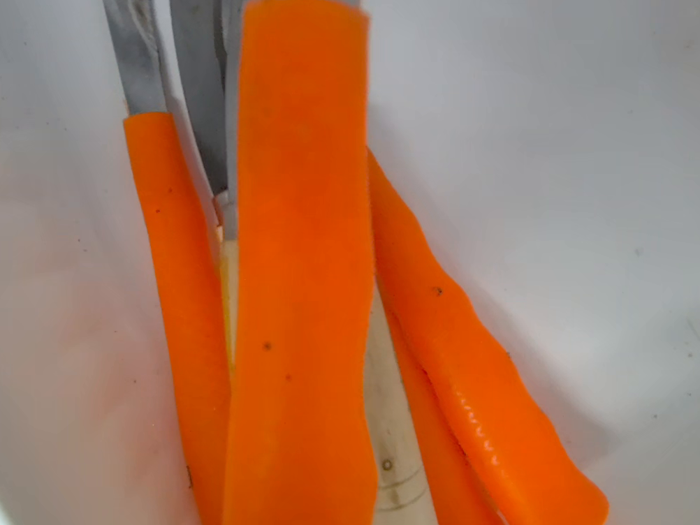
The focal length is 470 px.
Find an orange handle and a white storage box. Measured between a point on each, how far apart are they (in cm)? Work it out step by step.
Orange handle: pixel (552, 504), depth ~ 15.3 cm
White storage box: pixel (673, 73), depth ~ 15.5 cm
Offset in the image plane ~ 13.8 cm
Depth offset = 15.5 - 15.3 = 0.2 cm
Straight-line distance = sqrt(offset in the image plane**2 + depth offset**2) = sqrt(13.8**2 + 0.2**2) = 13.8 cm
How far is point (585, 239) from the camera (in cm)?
16.4
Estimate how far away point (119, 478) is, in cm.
13.5
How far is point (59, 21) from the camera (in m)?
0.146
